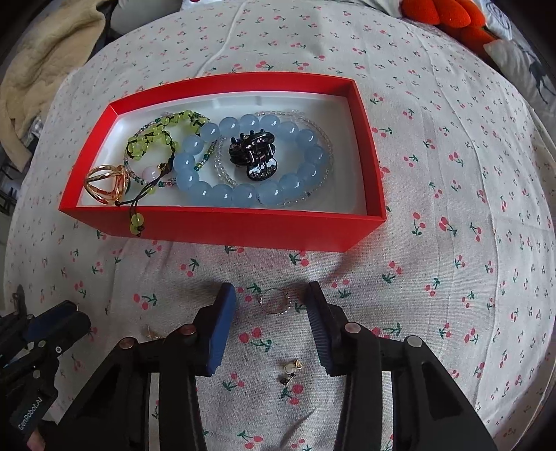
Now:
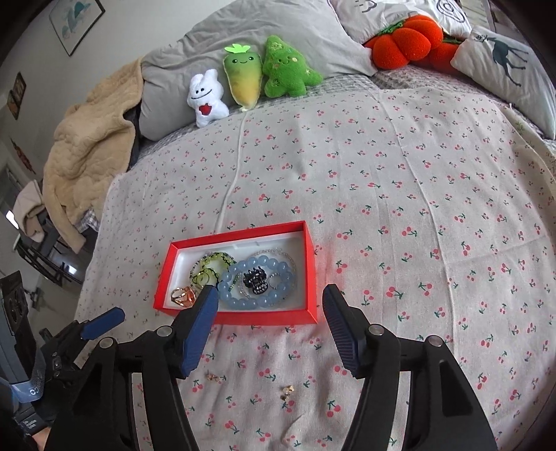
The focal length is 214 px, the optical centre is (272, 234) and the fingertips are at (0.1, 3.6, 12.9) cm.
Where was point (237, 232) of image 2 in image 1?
[224, 78]
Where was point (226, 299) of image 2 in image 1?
[188, 185]
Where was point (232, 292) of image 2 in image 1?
[201, 173]
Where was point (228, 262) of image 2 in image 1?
[200, 122]
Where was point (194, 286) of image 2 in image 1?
[130, 162]
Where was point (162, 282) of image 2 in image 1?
[79, 166]
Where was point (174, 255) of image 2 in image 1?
[110, 124]
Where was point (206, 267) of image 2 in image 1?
[158, 131]
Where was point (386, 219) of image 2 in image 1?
[432, 133]
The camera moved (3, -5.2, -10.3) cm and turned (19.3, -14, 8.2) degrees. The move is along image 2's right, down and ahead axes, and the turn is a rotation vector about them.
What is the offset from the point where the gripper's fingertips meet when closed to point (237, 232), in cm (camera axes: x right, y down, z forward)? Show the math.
Match in image 1: (224, 78)
Lens distortion: too large to triangulate
Depth by eye ≈ 23.8 cm
Right of the camera = (x - centre x) × depth / focal length = (237 - 272) × 23.8 / 214 = -3.9 cm
Down from the camera = (y - centre y) × depth / focal length = (232 - 234) × 23.8 / 214 = -0.2 cm
Offset = (right, down, depth) - fingertips = (-3.9, -0.2, 23.8) - (0.1, 3.6, 12.9) = (-4.0, -3.8, 10.9) cm
Between the fingers? no
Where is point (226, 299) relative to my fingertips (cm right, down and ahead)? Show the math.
Match in image 1: (188, 185)
Lens distortion: too large to triangulate
Depth by eye ≈ 20.8 cm
Right of the camera ≈ -4.7 cm
Down from the camera ≈ 6.6 cm
Offset = (right, down, depth) - fingertips = (-4.7, 6.6, 20.8) - (0.1, 3.6, 12.9) = (-4.8, 3.0, 7.9) cm
Between the fingers? no
